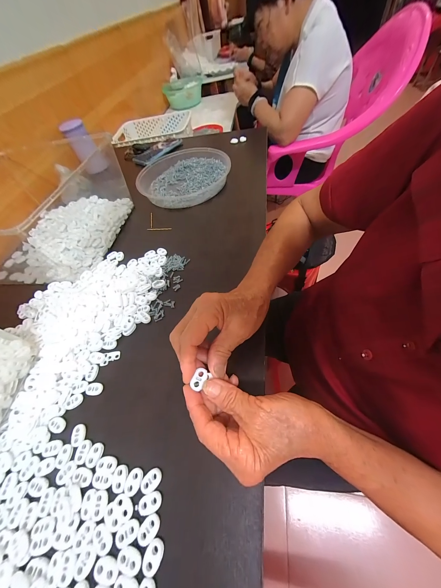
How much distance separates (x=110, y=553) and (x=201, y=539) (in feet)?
0.272

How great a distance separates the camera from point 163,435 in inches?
9.32

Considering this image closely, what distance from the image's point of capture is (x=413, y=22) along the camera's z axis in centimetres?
73.1

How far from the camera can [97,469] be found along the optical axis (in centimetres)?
22.2

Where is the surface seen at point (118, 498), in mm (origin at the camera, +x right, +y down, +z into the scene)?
(-103, 207, 207)

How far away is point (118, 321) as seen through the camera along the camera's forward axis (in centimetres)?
31.3

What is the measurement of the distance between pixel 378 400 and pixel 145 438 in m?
0.267

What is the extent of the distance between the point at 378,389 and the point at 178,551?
0.251 metres

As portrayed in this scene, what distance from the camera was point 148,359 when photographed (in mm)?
294

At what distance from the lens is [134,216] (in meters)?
0.495

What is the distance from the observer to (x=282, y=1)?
0.678 m

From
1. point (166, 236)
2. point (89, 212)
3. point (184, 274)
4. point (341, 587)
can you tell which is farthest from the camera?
point (341, 587)

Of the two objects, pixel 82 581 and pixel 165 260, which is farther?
pixel 165 260

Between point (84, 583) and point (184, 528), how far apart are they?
9.3 cm

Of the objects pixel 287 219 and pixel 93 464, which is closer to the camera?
pixel 93 464

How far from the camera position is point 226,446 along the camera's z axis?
0.528ft

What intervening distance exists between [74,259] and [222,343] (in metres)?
0.384

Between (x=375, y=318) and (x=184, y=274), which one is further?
(x=184, y=274)

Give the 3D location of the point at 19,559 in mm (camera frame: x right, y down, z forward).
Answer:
(-188, 248, 191)

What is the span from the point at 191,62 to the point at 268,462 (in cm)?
217.2

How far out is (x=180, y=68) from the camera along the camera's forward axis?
1.345 m

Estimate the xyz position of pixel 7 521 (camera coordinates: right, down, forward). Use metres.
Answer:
(-0.219, 0.233, 0.210)

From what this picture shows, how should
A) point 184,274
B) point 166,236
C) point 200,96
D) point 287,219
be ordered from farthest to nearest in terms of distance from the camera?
1. point 200,96
2. point 166,236
3. point 184,274
4. point 287,219
